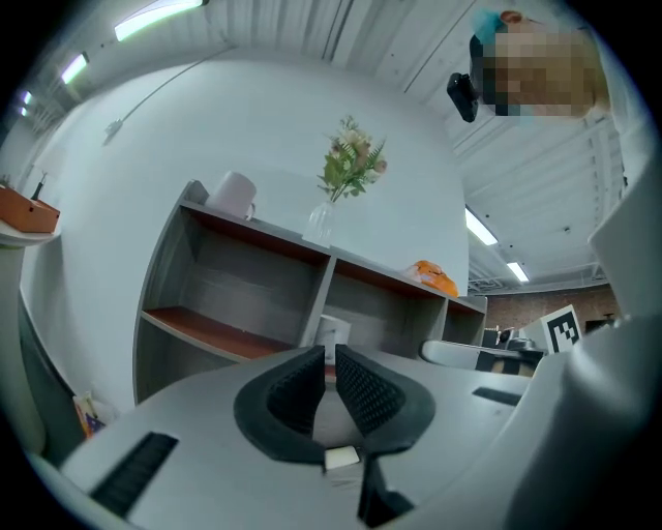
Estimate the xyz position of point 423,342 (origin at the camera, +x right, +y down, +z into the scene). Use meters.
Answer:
(0.109, 0.091, 0.159)

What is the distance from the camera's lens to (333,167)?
29.3cm

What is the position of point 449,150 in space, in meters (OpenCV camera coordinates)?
(0.789, -0.773, 0.757)

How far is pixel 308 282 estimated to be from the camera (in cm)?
37.9

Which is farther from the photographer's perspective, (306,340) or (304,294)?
(304,294)

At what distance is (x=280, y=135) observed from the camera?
17.13 inches

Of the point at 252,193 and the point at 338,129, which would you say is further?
the point at 338,129

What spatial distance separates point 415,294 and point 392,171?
47.5cm

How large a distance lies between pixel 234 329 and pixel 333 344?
22.6cm

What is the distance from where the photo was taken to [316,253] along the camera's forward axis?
28.1 centimetres

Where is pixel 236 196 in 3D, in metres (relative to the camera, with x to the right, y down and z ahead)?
(-0.188, -0.137, 0.265)

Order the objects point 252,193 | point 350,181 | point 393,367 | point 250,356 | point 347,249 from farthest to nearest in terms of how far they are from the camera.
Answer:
1. point 347,249
2. point 350,181
3. point 252,193
4. point 250,356
5. point 393,367

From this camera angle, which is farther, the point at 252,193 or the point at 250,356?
the point at 252,193

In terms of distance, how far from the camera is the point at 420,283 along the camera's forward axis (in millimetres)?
338

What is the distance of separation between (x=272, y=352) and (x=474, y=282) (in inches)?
222.60

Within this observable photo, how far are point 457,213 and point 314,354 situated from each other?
0.885m

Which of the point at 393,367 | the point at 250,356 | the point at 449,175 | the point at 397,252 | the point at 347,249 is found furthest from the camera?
the point at 449,175

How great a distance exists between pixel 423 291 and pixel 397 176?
1.520 ft

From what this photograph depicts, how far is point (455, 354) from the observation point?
0.128m

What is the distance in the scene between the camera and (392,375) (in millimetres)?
63

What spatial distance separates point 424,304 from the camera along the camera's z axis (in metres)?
0.393

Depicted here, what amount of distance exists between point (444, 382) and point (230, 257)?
415 mm

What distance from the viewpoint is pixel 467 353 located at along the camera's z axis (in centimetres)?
12.0
